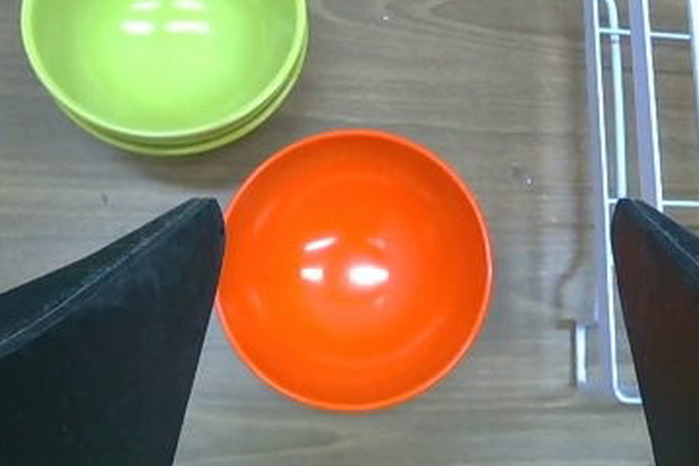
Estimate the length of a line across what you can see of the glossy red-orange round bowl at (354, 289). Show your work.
Actual span ≈ 11.2 cm
Opposite edges: (354, 131), (354, 410)
Apparent span = 410 − 131 = 279 px
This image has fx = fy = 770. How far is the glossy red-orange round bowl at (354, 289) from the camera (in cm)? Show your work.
Distance from the camera = focal length × actual span ÷ apparent span = 770 × 11.2 ÷ 279 = 30.9 cm
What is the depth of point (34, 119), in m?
0.357
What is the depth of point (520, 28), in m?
0.414
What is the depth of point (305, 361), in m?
0.307
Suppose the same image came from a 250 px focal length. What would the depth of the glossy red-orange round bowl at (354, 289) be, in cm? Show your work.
Distance from the camera = focal length × actual span ÷ apparent span = 250 × 11.2 ÷ 279 = 10.0 cm
